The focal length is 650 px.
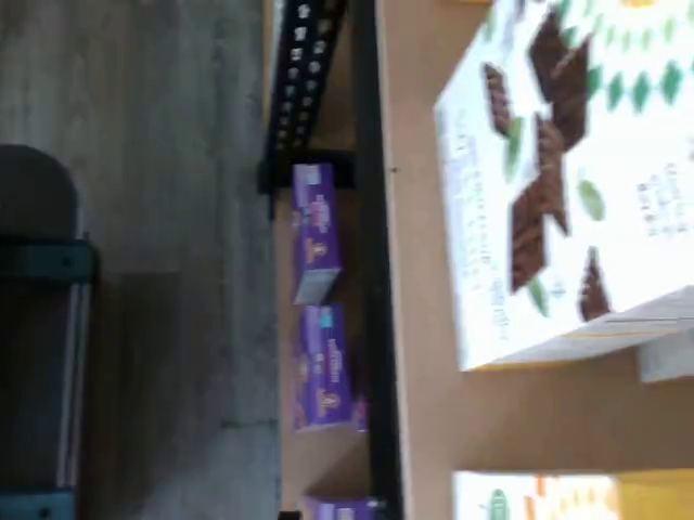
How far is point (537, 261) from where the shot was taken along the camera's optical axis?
0.233 metres

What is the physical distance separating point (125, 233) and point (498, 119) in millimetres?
872

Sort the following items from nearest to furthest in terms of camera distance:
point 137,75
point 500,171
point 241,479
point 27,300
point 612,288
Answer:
point 612,288
point 500,171
point 27,300
point 241,479
point 137,75

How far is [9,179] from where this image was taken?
68.7cm

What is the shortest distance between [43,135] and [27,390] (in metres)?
0.559

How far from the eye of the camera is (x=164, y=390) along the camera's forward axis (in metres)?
0.972

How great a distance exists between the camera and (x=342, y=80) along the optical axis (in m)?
1.080

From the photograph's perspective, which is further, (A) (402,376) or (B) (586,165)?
(A) (402,376)

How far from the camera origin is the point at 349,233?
1.029m

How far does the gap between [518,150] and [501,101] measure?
2.8cm

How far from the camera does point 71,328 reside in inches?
26.19

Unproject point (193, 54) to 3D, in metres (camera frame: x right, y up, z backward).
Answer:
(-0.283, 0.377, -1.142)

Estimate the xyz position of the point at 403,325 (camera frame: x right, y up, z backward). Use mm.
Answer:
(23, -26, -314)

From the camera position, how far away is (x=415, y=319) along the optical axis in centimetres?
31.6

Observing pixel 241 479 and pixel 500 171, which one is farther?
pixel 241 479

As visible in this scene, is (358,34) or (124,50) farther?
(124,50)

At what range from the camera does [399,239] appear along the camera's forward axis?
326 millimetres

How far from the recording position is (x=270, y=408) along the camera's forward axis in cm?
99.4

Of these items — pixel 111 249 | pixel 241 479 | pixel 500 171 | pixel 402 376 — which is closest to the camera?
pixel 500 171

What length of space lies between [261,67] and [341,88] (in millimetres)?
178

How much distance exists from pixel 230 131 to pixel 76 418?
1.939 ft

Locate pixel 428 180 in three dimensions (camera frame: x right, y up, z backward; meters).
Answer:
(0.038, 0.047, -0.339)

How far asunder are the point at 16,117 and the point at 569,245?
1067 millimetres
